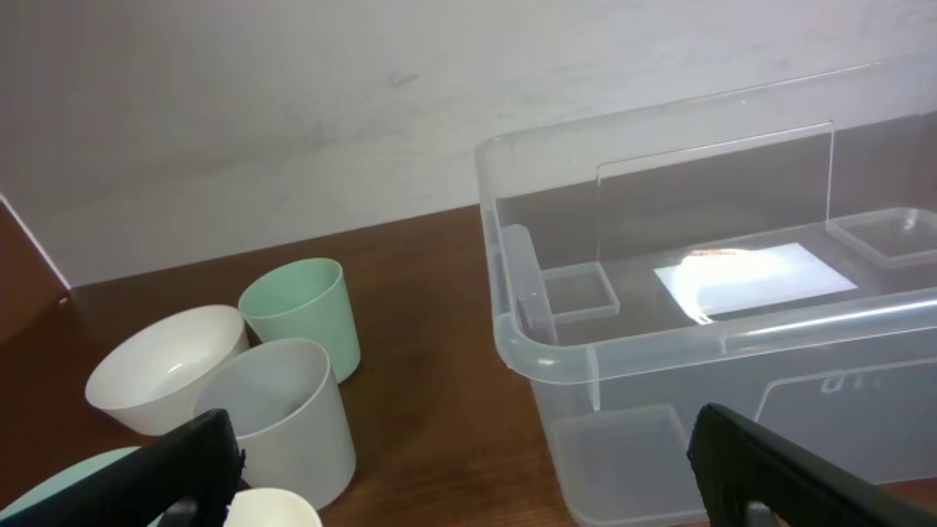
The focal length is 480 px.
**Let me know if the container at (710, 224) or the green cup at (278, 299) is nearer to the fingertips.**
Go with the green cup.

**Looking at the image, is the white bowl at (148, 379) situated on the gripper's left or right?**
Confirmed: left.

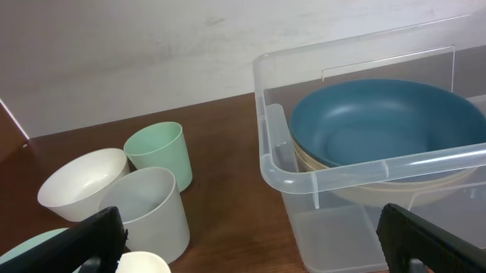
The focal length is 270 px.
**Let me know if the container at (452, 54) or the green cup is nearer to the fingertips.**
Go with the green cup.

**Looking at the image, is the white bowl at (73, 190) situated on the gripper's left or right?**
Confirmed: left.

